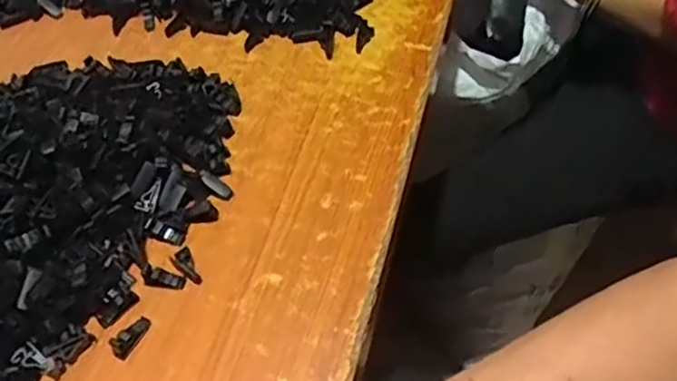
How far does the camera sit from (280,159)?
53.2cm

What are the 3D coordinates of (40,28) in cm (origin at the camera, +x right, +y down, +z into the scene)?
(-31.1, -16.9, 68.4)

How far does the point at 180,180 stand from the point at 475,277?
480 millimetres

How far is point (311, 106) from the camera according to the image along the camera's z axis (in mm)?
563

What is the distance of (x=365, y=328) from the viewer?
0.43 meters

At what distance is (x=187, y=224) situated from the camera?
497mm

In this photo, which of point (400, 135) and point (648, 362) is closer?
point (648, 362)

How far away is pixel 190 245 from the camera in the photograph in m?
0.49

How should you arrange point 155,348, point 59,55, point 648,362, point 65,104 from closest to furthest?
point 648,362, point 155,348, point 65,104, point 59,55

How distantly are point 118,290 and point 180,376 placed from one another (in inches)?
3.06

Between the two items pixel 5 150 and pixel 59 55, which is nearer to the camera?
pixel 5 150

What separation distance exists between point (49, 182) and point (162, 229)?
86 millimetres

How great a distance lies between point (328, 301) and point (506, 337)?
59.1 centimetres

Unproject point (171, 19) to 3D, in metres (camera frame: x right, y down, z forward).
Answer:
(-0.166, -0.170, 0.653)

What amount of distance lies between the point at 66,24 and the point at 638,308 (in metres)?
0.60

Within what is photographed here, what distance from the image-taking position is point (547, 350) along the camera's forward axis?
322 mm

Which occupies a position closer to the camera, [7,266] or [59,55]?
[7,266]

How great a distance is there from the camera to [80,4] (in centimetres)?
68.7

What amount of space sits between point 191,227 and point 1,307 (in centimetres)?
13.8

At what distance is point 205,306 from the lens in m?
0.46

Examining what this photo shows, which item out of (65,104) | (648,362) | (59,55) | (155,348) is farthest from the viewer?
(59,55)

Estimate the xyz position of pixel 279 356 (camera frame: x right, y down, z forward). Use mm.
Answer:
(-39, 107, 425)

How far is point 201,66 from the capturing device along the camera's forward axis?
2.030 feet
